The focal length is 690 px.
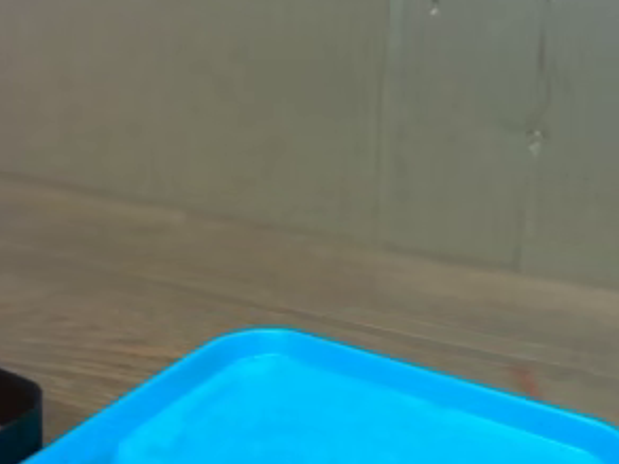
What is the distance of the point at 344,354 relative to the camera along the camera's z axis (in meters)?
0.464

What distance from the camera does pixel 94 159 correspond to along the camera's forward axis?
865 mm

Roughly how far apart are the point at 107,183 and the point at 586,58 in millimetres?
571

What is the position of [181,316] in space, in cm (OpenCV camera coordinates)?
(-10.0, 6.8, 55.6)

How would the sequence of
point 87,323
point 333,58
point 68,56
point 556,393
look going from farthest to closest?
point 68,56
point 333,58
point 87,323
point 556,393

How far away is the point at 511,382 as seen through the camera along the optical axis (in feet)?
1.461

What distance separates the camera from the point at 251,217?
0.762 meters

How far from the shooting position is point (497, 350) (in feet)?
1.593

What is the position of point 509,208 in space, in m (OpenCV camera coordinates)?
(0.180, -0.021, 0.604)

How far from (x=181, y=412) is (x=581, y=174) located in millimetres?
372

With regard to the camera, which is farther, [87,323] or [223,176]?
[223,176]

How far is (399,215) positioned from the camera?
664 millimetres

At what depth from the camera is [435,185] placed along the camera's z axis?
63.6cm

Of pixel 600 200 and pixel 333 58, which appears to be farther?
pixel 333 58

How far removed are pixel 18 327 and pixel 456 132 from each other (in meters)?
0.395

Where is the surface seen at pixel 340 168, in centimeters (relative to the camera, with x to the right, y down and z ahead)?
(3.2, -6.2, 68.6)

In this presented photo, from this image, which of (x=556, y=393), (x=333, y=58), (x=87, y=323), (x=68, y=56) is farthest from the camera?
(x=68, y=56)

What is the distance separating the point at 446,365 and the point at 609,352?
0.122 meters

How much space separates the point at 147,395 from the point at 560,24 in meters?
0.415

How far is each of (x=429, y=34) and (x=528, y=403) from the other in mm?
343

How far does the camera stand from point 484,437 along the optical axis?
1.267 feet

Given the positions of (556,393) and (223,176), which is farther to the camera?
(223,176)

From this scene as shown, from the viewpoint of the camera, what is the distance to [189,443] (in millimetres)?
398
